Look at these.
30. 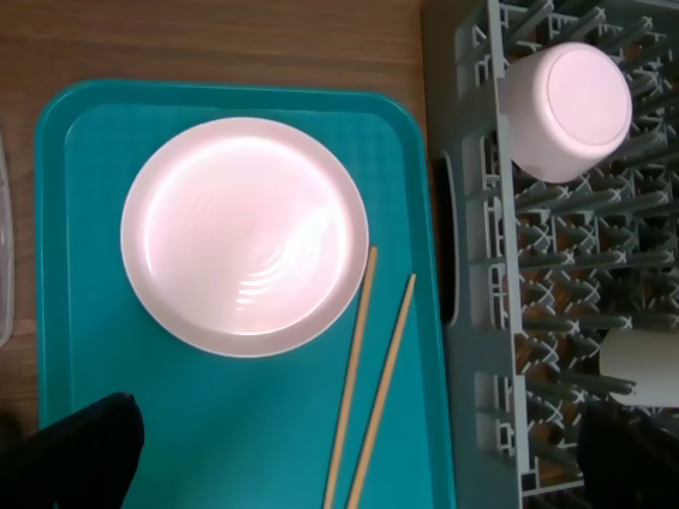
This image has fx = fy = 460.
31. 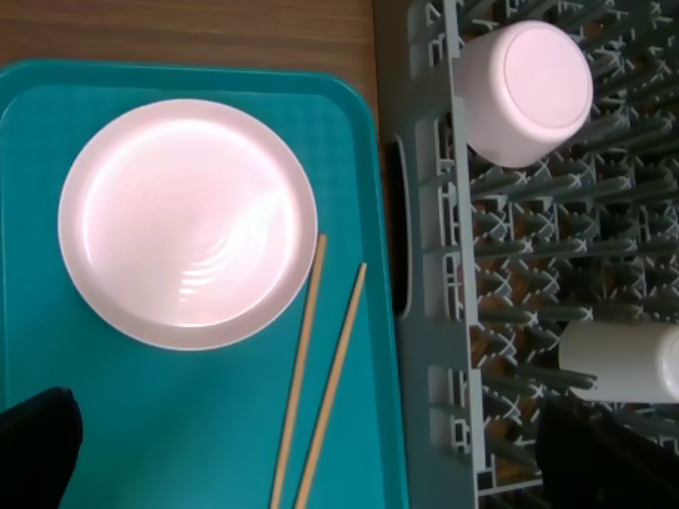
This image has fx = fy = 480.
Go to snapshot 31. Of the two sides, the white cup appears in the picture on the right.
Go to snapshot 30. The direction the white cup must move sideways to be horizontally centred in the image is left.
